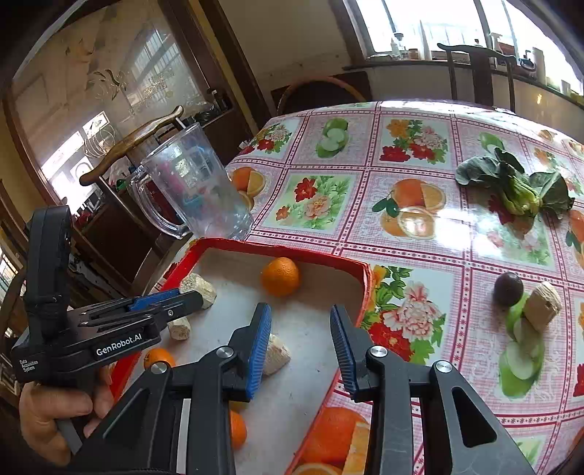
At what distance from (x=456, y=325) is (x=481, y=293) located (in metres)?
0.037

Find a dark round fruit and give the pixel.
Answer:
[508, 288]

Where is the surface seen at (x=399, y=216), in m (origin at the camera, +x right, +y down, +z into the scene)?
(0.104, -0.036, 0.212)

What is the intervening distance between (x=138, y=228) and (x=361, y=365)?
27.96 inches

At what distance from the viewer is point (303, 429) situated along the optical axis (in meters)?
0.116

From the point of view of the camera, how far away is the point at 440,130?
23.8cm

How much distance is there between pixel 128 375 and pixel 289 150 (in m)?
0.386

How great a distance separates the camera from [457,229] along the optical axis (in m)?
0.176

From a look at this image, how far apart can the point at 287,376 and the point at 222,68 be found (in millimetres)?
1677

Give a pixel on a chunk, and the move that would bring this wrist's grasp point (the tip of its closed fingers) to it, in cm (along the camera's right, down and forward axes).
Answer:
(279, 356), offset (-1.4, 3.6, 1.4)

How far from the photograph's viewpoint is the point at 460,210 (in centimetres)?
18.6

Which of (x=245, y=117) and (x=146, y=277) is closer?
(x=146, y=277)

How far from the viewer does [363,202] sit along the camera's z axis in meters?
0.242

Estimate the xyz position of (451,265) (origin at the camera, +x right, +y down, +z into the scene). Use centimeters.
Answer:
(13.1, 1.2, 15.8)

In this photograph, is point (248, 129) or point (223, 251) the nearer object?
point (223, 251)

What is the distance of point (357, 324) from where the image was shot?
0.419 feet

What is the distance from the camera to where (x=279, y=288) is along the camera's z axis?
0.177 metres

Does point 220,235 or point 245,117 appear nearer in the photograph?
point 220,235

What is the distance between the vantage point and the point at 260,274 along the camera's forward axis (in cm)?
21.7
